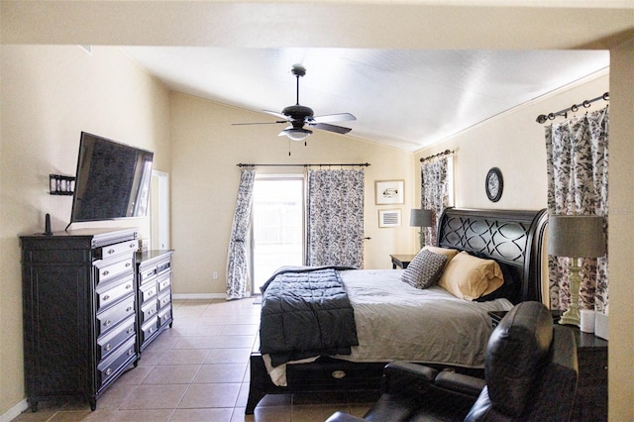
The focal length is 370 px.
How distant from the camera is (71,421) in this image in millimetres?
2641

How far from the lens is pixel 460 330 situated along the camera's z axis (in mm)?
2789

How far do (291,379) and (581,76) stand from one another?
304 centimetres

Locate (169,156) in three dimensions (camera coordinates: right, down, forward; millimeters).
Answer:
(-2413, -902, 6000)

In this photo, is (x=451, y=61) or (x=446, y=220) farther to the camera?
(x=446, y=220)

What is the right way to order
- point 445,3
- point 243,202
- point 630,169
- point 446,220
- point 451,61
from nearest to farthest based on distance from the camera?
point 445,3, point 630,169, point 451,61, point 446,220, point 243,202

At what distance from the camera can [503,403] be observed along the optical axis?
4.55ft

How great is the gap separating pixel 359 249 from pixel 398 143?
1.85 m

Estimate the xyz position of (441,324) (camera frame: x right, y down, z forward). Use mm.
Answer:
(953, 870, 2805)

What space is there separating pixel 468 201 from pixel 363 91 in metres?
1.83

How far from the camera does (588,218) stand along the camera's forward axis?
7.06 ft

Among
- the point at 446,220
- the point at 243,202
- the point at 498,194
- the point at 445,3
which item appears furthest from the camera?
the point at 243,202

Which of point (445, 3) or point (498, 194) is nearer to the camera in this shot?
point (445, 3)

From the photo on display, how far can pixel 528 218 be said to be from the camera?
3102 millimetres

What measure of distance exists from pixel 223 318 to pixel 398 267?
2628mm

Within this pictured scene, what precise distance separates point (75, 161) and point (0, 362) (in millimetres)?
1776

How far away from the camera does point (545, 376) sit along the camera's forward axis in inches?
53.6

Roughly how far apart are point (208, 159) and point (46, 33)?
451cm

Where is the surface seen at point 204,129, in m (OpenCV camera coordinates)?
(-1.87, -1.36, 6.09)

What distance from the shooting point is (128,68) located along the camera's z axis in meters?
4.60

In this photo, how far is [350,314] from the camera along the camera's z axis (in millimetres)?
2826

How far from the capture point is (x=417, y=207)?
239 inches

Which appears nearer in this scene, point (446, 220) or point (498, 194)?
point (498, 194)
